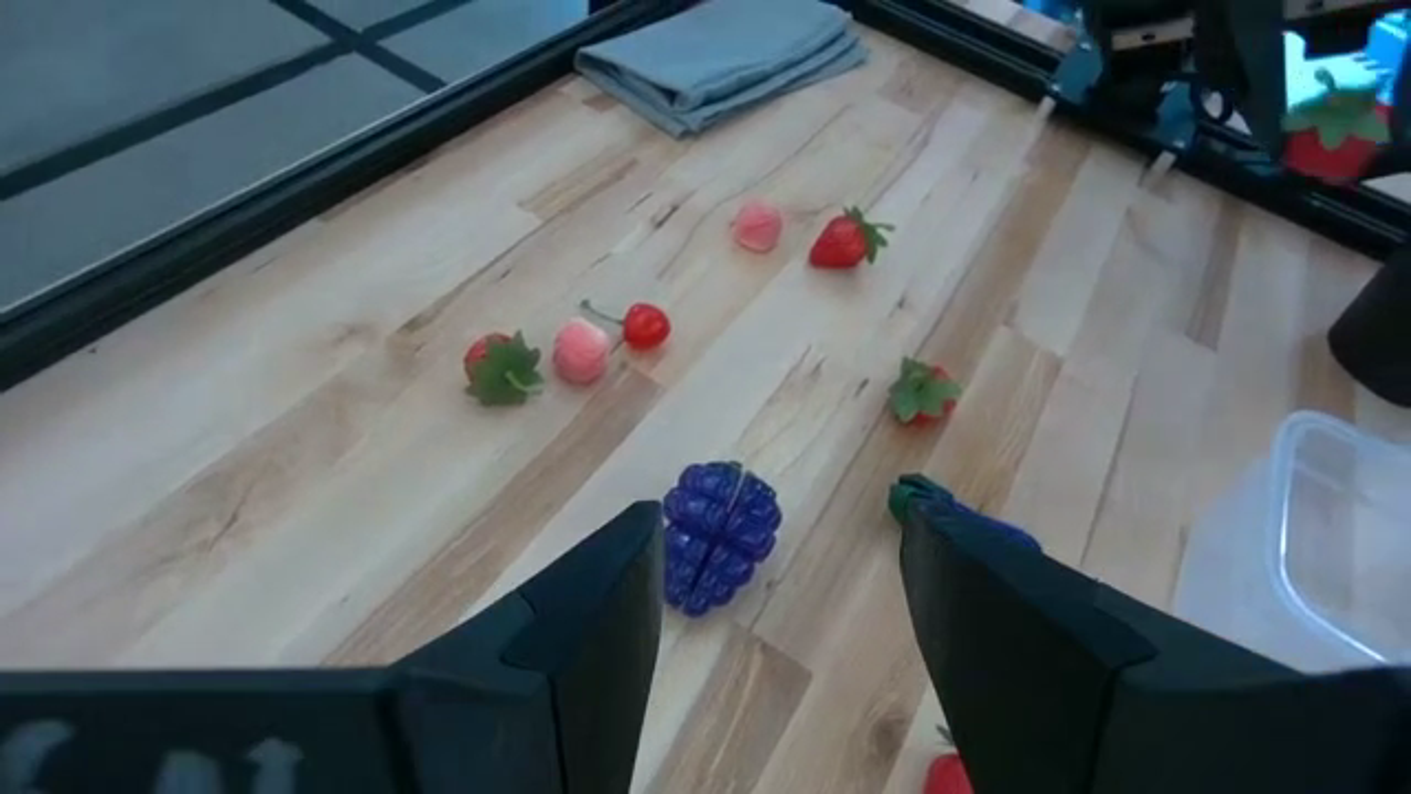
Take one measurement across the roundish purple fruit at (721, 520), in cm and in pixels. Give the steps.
Actual span ≈ 5.7 cm
Endpoints: (720, 461), (724, 602)
Apparent span = √((724 − 720)² + (602 − 461)²) = 141 px
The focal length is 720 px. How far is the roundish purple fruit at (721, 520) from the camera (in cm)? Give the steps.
Distance = focal length × actual span ÷ apparent span = 720 × 5.7 ÷ 141 = 29.1 cm
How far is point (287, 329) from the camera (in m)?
0.355
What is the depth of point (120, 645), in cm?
26.0
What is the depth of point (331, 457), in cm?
31.9
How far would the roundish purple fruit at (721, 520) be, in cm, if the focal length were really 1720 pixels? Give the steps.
Distance = focal length × actual span ÷ apparent span = 1720 × 5.7 ÷ 141 = 69.5 cm
